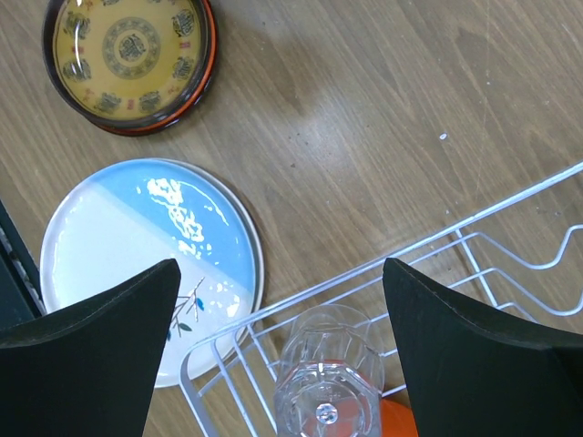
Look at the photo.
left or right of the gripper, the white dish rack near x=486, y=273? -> right
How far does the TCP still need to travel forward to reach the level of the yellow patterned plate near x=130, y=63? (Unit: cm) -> 23.8
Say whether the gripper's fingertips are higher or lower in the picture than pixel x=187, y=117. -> lower
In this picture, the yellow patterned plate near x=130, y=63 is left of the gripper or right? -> left
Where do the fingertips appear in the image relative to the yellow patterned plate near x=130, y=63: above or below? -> below
